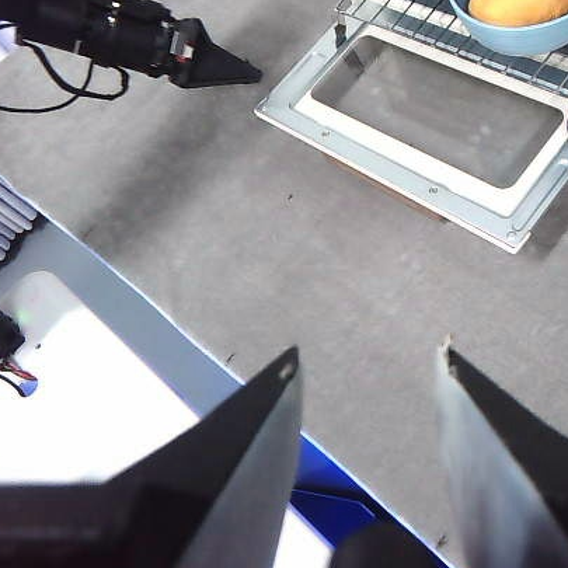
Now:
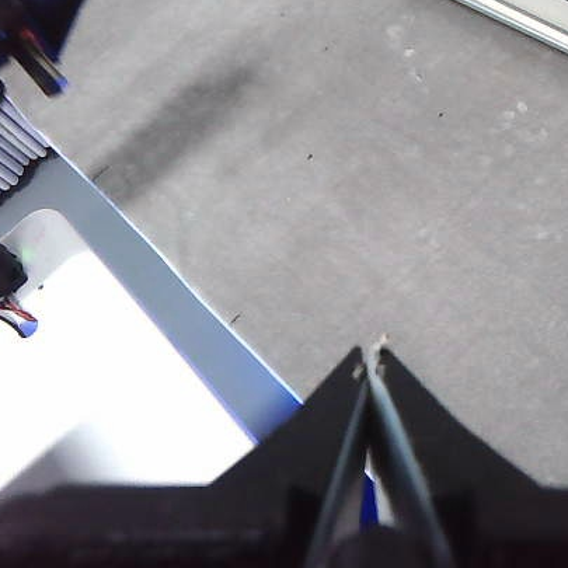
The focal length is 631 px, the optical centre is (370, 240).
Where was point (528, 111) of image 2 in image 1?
[491, 134]
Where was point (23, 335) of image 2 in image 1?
[23, 395]
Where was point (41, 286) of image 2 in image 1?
[39, 346]
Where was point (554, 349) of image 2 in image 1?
[539, 355]
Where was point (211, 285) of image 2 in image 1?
[204, 328]
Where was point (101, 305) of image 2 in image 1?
[98, 358]
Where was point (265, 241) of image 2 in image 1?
[254, 281]
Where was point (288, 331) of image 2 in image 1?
hidden
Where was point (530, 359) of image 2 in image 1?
[518, 367]
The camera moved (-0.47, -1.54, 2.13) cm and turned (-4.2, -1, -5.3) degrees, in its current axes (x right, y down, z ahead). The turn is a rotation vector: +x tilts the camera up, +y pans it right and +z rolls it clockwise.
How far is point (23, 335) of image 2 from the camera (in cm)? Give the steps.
In image 1: (23, 395)
Lens distortion: small
Without the rotation = (23, 395) rotated by (4.2, 1, 5.3) degrees = (31, 314)
Disparity in y = 314 - 335 = -21 px
Pixels from centre = 314 - 240 = 74 px
Depth = (focal length * move down - pixels from centre * move ahead) / disparity = (631 * (-1.54) - 74 * 2.13) / (-21) = (-971.74 - 157.62) / (-21) = -1129.36 / (-21) = 53.8 cm
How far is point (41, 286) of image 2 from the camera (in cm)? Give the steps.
In image 1: (39, 346)
Lens distortion: small
Without the rotation = (39, 346) rotated by (4.2, 1, 5.3) degrees = (49, 268)
Disparity in y = 268 - 286 = -18 px
Pixels from centre = 268 - 240 = 28 px
Depth = (focal length * move down - pixels from centre * move ahead) / disparity = (631 * (-1.54) - 28 * 2.13) / (-18) = (-971.74 - 59.64) / (-18) = -1031.38 / (-18) = 57.3 cm
